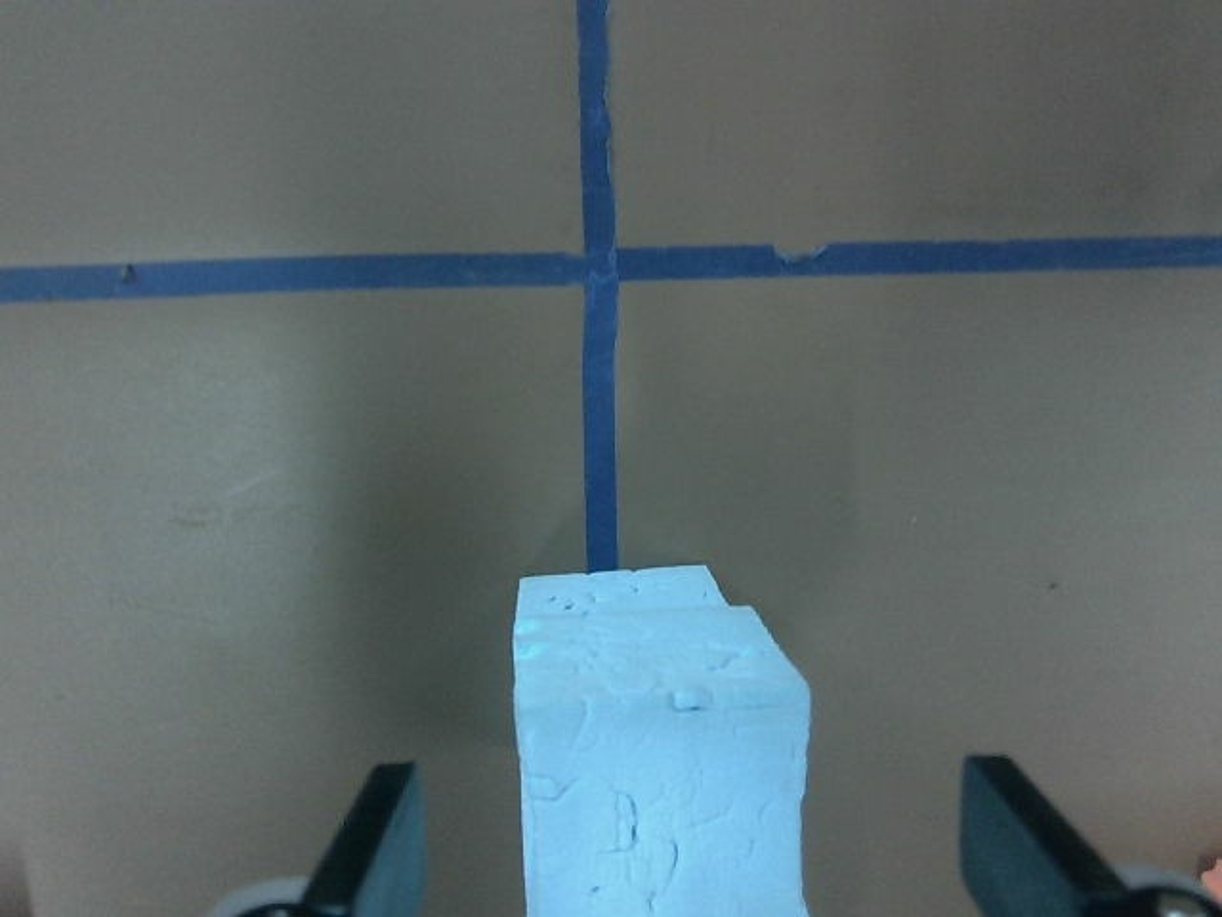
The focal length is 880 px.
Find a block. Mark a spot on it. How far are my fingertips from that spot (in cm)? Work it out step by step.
Where the fingertips would meet: pixel (684, 778), depth ≈ 16.0 cm
Block: pixel (659, 702), depth ≈ 21.0 cm
Ahead = object depth - fingertip depth = 21.0 - 16.0 = 5.0 cm
Right of the fingertips ≈ -0.2 cm
Down from the fingertips ≈ 0.0 cm
Total distance = √(ahead² + right² + down²) = √(5.0² + (-0.2)² + 0.0²) = 5.0 cm
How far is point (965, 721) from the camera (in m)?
0.325
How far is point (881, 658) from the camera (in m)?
0.318
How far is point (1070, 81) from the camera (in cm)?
29.8
